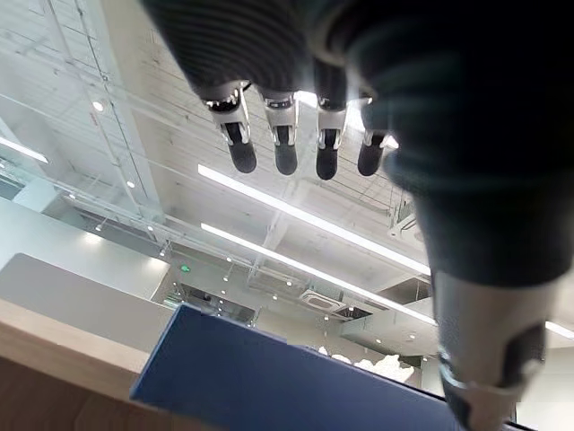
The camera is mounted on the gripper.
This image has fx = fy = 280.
Need depth of the spot at 336,83 from the camera. Reply in plain English.
=> 3.1 inches, roughly.
Which one is less deep in the scene, the spot at 444,262 or the spot at 243,110? Reply in plain English.
=> The spot at 444,262 is in front.
Determine whether the spot at 334,139 is located at a distance greater than 10 inches from the camera.
=> No.
What's the distance from my viewpoint to the spot at 451,383? Reply in plain English.
=> About 3.1 inches from the camera.
So how far away from us is the spot at 175,15 in this picture? Reply in plain English.
=> 2.7 inches or so.
